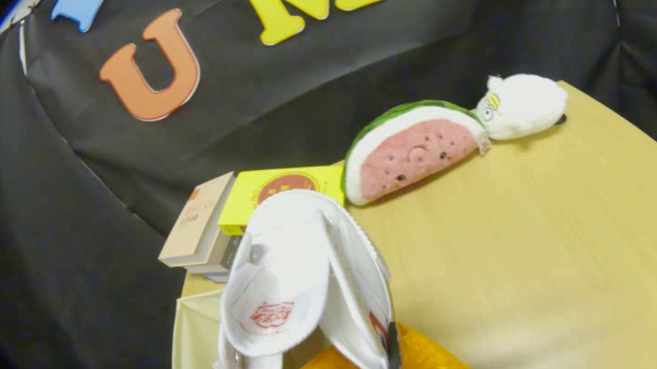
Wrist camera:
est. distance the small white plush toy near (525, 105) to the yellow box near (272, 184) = 548 millimetres.
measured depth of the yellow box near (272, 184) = 639 millimetres.
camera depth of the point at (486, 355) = 269 millimetres.
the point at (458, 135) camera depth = 505 millimetres.
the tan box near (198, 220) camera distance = 655 millimetres.
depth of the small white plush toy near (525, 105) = 447 millimetres.
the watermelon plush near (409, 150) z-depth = 512 millimetres.
